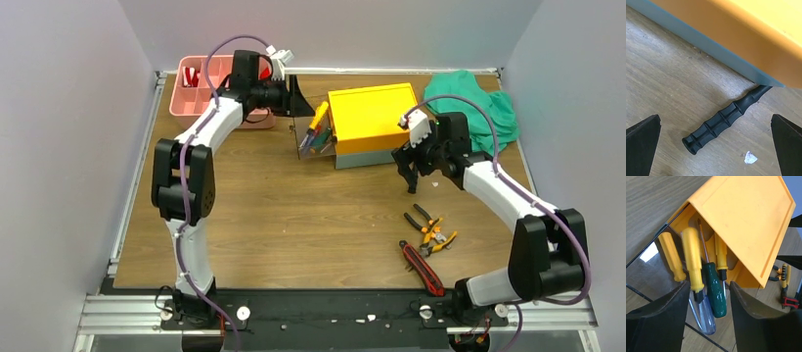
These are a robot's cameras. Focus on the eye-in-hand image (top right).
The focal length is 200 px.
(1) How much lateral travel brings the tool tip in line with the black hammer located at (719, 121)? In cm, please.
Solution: 0.2 cm to the right
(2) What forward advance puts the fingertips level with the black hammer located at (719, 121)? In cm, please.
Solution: About 4.1 cm
